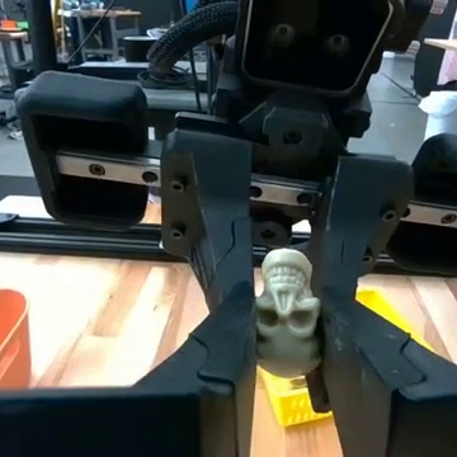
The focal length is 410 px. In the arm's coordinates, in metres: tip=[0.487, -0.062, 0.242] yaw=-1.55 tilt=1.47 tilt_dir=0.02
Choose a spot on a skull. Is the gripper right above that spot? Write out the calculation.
Skull: pixel (288, 306)
Where the gripper would land: (289, 303)
Gap right in the image ≈ -0.001 m
Gap up in the image ≈ -0.011 m
Image right, in the arm's axes = (cos(yaw), sin(yaw)) = (cos(-1.55), sin(-1.55)) = (0.021, -1.000)
Image up, in the arm's axes = (-sin(yaw), cos(yaw)) = (1.000, 0.021)
Move = gap right · image right + gap up · image up = -0.001 · (0.021, -1.000) + (-0.011) · (1.000, 0.021) = (-0.011, 0.001) m
Target = tip + move = (0.487, -0.062) + (-0.011, 0.001) = (0.476, -0.061) m
Length of the move = √((-0.011)² + 0.001²) = 0.011 m
Lined up (within 0.02 m)? 0.011 < 0.02, so yes
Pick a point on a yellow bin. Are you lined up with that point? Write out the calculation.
Yellow bin: pixel (288, 395)
Where the gripper would land: (289, 303)
Gap right in the image ≈ 0.030 m
Gap up in the image ≈ 0.154 m (measured in the arm's xy plane; from this camera angle, the point appears below the landing spot)
Image right, in the arm's axes = (cos(yaw), sin(yaw)) = (cos(-1.55), sin(-1.55)) = (0.021, -1.000)
Image up, in the arm's axes = (-sin(yaw), cos(yaw)) = (1.000, 0.021)
Move = gap right · image right + gap up · image up = 0.030 · (0.021, -1.000) + 0.154 · (1.000, 0.021) = (0.155, -0.027) m
Target = tip + move = (0.487, -0.062) + (0.155, -0.027) = (0.642, -0.089) m
Length of the move = √(0.155² + (-0.027)²) = 0.157 m
Lined up (within 0.02 m)? 0.157 ≥ 0.02, so no
